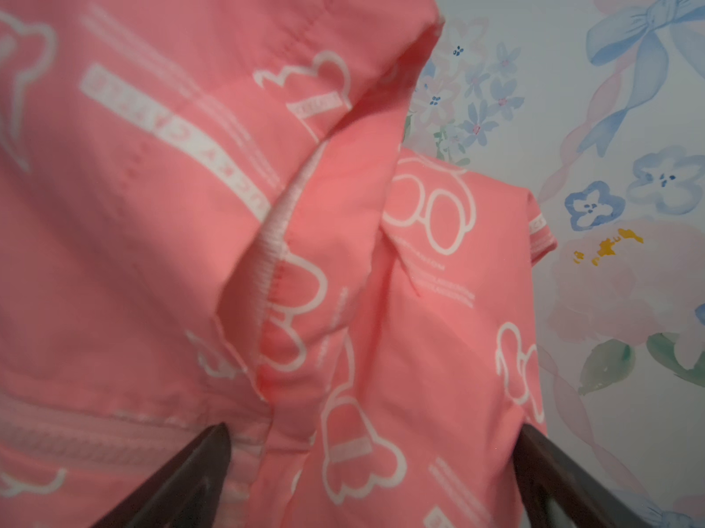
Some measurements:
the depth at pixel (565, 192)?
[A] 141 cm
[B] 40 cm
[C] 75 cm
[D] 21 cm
[B] 40 cm
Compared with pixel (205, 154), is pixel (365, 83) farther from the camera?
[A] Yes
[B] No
[A] Yes
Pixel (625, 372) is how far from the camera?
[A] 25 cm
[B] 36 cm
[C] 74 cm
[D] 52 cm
[B] 36 cm
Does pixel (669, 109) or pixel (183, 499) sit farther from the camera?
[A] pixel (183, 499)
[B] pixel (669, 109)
[B] pixel (669, 109)
